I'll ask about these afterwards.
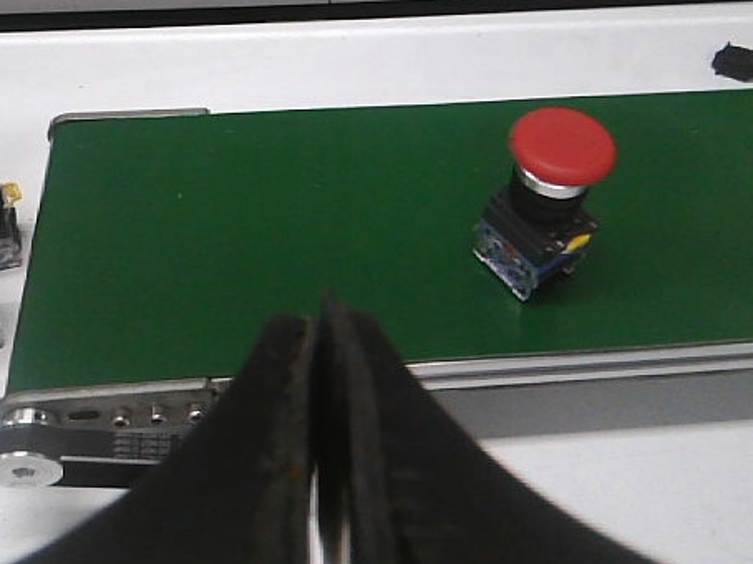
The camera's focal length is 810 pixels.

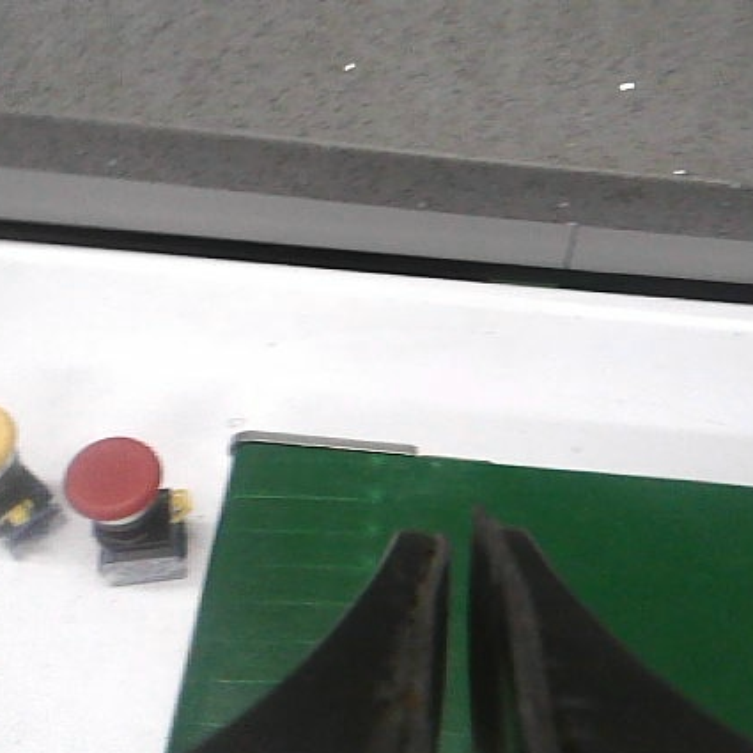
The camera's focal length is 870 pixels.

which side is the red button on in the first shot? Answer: right
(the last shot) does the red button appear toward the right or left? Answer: left
